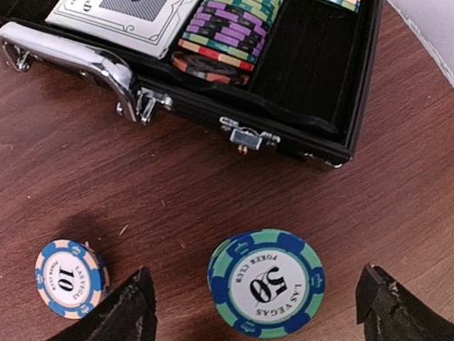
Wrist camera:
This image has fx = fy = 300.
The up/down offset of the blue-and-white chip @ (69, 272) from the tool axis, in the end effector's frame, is 2.1 centimeters down.
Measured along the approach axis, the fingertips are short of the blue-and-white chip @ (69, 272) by 1.2 centimeters.
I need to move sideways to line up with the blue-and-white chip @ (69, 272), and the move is 9.0 centimeters left.
